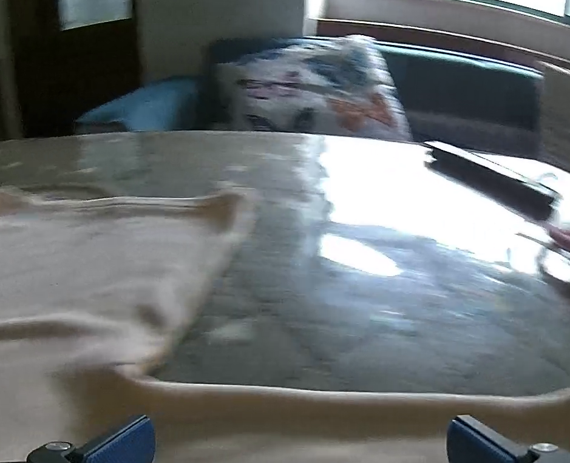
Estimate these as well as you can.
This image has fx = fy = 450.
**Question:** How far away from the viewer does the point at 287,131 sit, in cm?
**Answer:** 149.4 cm

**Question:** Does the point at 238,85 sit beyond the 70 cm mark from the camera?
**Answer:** yes

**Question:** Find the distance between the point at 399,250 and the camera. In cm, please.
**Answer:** 32.4 cm

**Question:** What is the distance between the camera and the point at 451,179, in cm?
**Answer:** 45.6 cm

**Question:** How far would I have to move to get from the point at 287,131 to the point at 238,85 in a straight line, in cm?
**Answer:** 27.5 cm

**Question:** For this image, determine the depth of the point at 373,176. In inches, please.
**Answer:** 17.8 in

